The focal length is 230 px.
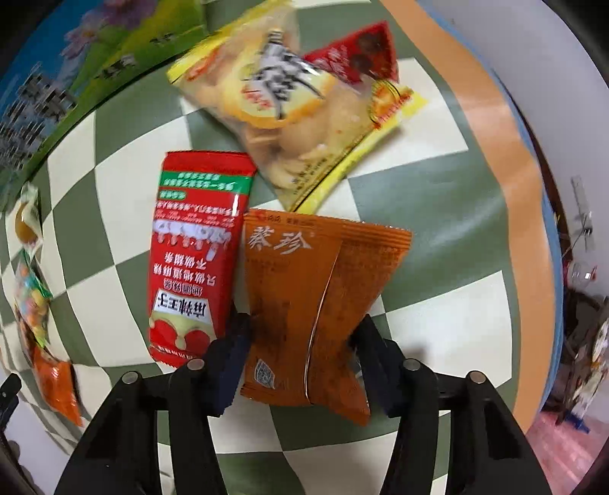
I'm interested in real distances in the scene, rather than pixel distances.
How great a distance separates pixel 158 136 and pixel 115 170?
0.039 meters

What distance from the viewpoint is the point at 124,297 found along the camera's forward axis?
12.3cm

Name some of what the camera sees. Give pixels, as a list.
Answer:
- small red sachet (358, 53)

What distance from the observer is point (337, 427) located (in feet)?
0.386

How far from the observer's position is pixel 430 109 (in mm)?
102

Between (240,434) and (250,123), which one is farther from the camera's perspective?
(240,434)

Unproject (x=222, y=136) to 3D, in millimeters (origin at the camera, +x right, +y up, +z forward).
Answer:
(-43, 66, 111)

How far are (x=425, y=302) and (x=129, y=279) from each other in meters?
0.173

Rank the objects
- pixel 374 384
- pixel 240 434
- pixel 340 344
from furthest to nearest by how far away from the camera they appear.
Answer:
pixel 240 434 > pixel 340 344 > pixel 374 384

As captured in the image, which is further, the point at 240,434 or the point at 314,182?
the point at 240,434

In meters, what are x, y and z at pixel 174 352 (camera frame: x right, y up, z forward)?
(-0.073, -0.053, 0.112)

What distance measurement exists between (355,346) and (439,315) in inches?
1.91

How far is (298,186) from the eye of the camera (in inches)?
4.04

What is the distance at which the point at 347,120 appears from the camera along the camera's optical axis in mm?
90

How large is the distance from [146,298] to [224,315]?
0.059 metres

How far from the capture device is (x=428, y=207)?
0.340 ft

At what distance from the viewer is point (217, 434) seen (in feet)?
0.402

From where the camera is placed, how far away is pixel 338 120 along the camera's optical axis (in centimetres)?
9.0
